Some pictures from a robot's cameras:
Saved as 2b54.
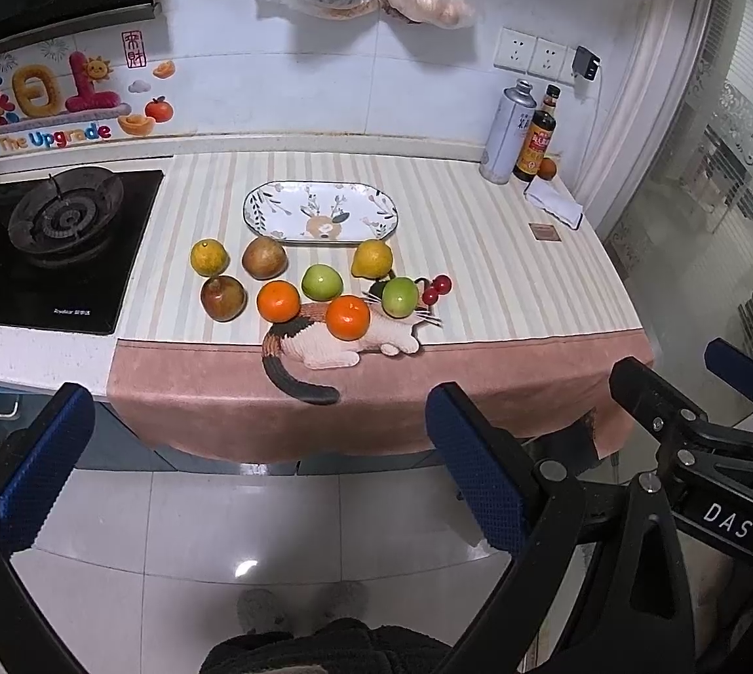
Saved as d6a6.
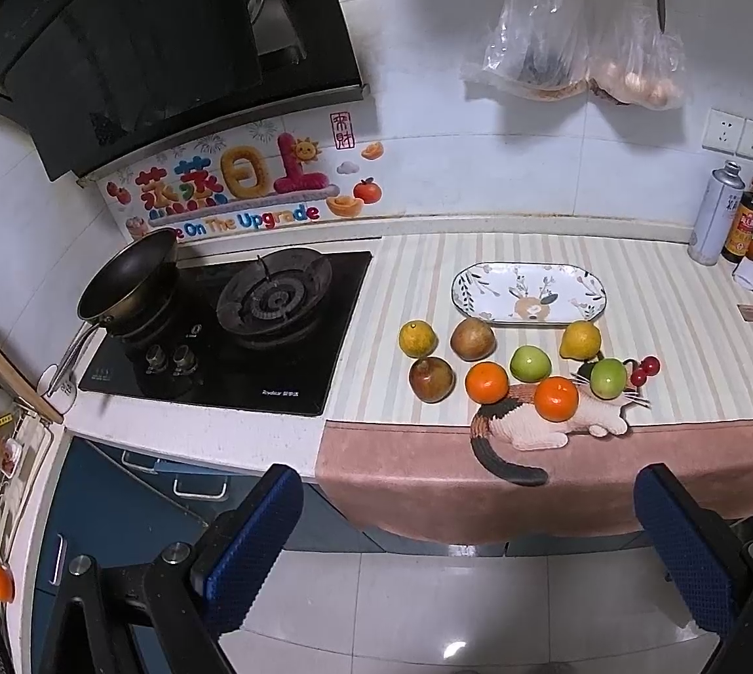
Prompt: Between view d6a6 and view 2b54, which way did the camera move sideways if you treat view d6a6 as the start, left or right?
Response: right

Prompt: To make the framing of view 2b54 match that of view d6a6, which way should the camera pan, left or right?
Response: left

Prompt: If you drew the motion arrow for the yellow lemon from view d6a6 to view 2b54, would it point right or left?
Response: left

